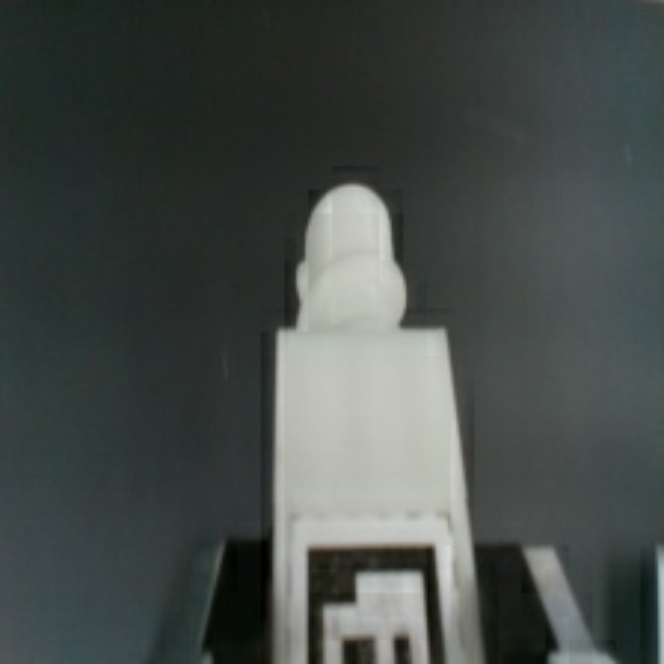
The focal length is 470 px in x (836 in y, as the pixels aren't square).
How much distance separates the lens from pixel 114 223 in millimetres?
167

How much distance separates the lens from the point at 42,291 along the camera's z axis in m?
0.162

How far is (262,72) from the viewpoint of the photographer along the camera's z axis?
0.582 feet

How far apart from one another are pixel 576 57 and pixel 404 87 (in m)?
0.074

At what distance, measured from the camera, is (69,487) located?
16.0cm

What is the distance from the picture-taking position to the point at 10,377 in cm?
15.9

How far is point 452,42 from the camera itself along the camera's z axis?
18.9 cm

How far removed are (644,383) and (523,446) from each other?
0.180 feet

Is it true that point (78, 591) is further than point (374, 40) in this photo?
No

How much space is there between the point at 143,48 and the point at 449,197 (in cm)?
11.9

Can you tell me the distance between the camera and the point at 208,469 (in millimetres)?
167

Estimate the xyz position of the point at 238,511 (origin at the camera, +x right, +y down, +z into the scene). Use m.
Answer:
(-0.035, 0.037, 0.167)

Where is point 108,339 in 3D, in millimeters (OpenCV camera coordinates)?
(-80, 3, 164)

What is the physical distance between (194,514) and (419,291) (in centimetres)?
9.5

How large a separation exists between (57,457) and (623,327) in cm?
21.6

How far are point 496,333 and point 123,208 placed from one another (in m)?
0.142

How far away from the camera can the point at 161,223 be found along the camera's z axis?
0.555 feet

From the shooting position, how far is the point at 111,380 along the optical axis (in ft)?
0.538

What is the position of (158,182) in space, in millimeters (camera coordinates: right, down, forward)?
(-64, -29, 170)

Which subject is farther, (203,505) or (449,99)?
(449,99)

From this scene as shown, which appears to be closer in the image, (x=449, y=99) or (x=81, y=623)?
(x=81, y=623)
